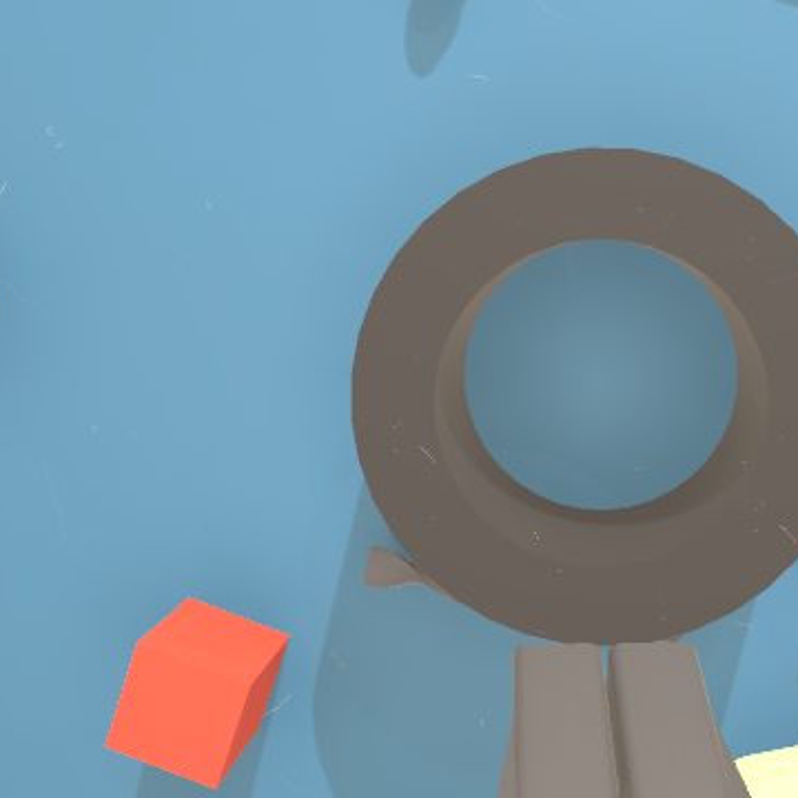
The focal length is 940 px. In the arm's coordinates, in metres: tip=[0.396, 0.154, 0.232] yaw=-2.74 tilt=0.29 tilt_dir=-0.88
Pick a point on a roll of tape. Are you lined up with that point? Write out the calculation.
Roll of tape: at (663, 537)
Spot straight below the gripper: (602, 437)
Error right in the image ≈ 0.014 m
Error up in the image ≈ -0.017 m
Image right, in the arm's axes = (cos(yaw), sin(yaw)) = (cos(-2.74), sin(-2.74)) = (-0.920, -0.391)
Image up, in the arm's axes = (-sin(yaw), cos(yaw)) = (0.391, -0.920)
Move = error right * image right + error up * image up = 0.014 * (-0.920, -0.391) + (-0.017) * (0.391, -0.920) = (-0.020, 0.010) m
Goal = tip + move = (0.396, 0.154) + (-0.020, 0.010) = (0.376, 0.164) m
Distance to move = sqrt((-0.020)^2 + 0.010^2) = 0.022 m
Lined up (within 0.02 m)? 0.022 >= 0.02, so no
